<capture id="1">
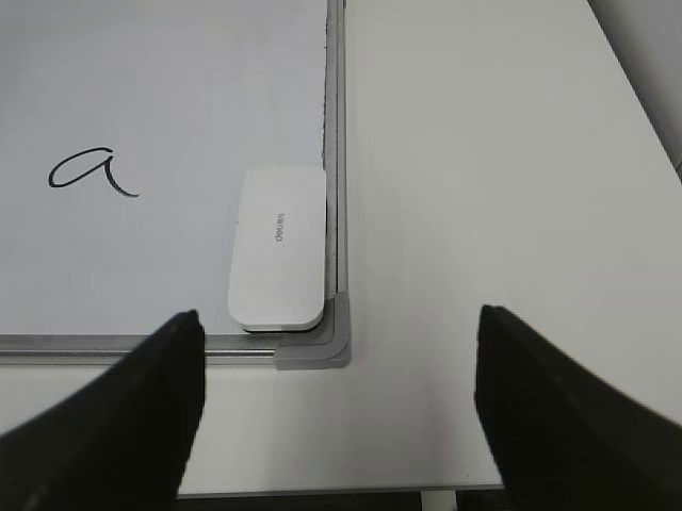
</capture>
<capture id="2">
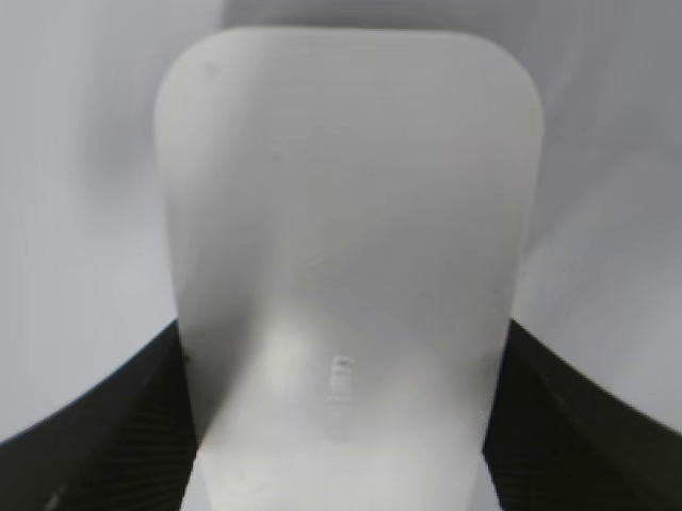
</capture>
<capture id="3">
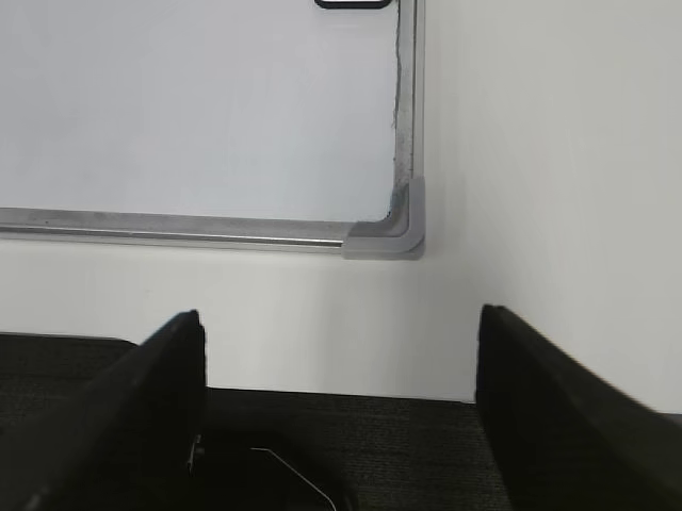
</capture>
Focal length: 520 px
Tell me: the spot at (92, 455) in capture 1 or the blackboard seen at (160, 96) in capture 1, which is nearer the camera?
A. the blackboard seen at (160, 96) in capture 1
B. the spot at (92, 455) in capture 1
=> B
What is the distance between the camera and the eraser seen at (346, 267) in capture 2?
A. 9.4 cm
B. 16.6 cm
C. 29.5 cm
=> A
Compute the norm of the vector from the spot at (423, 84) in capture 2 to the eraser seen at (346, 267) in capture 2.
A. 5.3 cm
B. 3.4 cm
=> B
